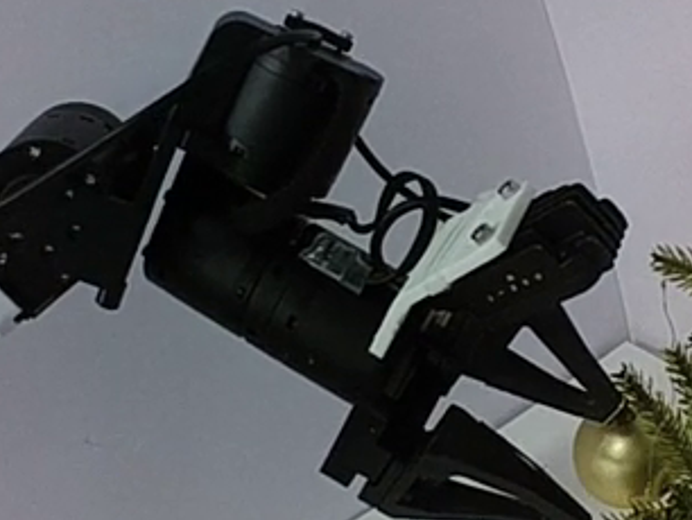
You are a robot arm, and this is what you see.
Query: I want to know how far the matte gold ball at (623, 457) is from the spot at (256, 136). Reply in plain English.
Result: Best guess: 0.224 meters.
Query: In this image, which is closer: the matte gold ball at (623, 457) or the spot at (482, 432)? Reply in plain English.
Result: That would be the spot at (482, 432).
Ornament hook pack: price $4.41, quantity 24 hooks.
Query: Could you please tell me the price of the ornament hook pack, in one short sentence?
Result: The ornament hook pack costs $4.41.
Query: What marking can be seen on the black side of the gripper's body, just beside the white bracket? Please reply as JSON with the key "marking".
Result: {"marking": "small light dots"}
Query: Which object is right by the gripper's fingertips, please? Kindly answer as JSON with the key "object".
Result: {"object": "gold ball ornament"}
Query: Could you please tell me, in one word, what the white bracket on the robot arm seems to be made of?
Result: Plastic
